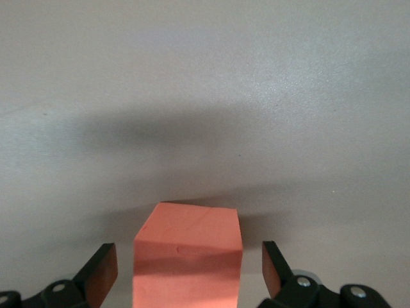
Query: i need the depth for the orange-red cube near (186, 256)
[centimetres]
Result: 13.7 cm
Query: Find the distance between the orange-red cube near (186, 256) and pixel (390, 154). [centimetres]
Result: 16.5 cm
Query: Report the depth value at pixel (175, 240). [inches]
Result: 5.6 in
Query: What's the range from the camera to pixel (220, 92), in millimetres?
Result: 180 mm
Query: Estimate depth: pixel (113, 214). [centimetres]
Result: 20.2 cm
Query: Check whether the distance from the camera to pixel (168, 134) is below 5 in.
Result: no
